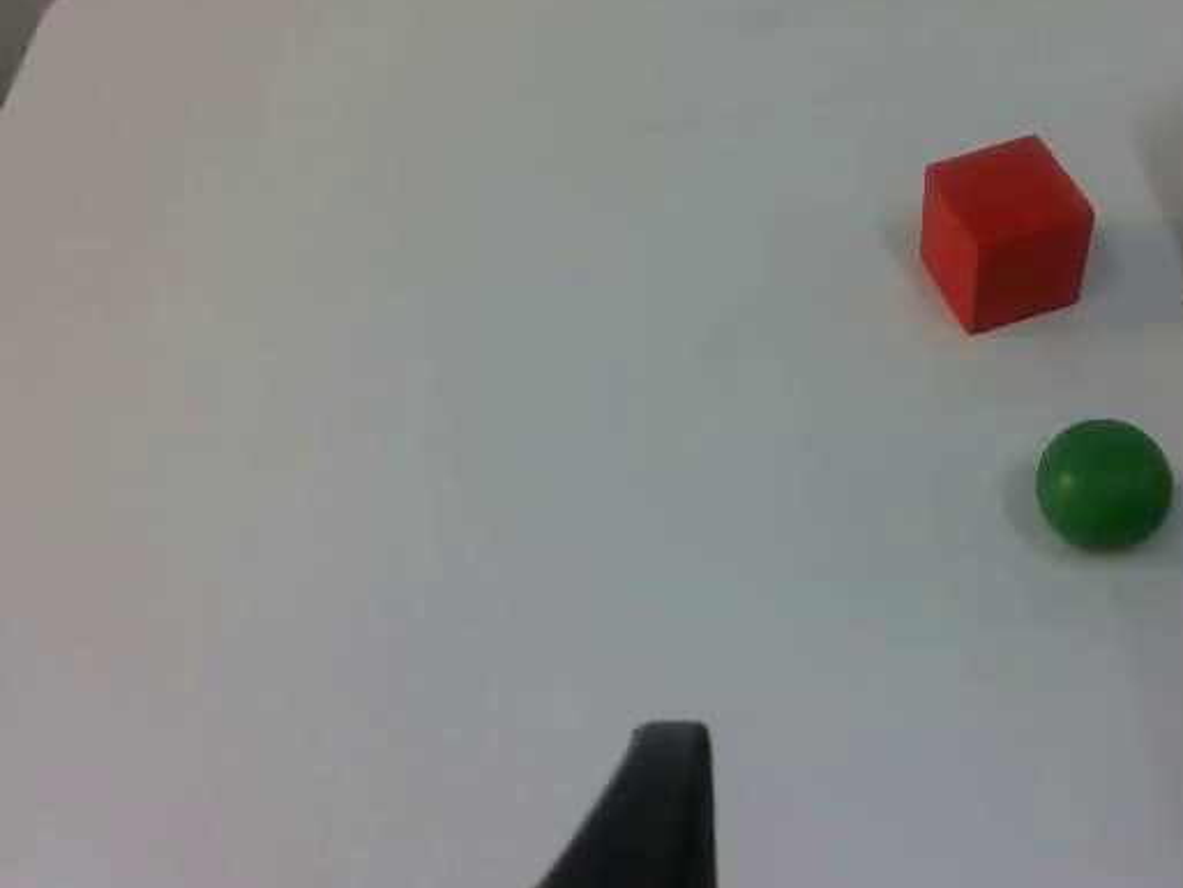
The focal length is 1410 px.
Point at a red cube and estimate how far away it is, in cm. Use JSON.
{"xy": [1006, 231], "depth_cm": 51.3}
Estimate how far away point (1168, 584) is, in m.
0.466
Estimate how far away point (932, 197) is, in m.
0.539
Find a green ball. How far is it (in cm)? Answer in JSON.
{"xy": [1103, 480], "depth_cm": 45.4}
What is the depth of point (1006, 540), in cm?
48.0
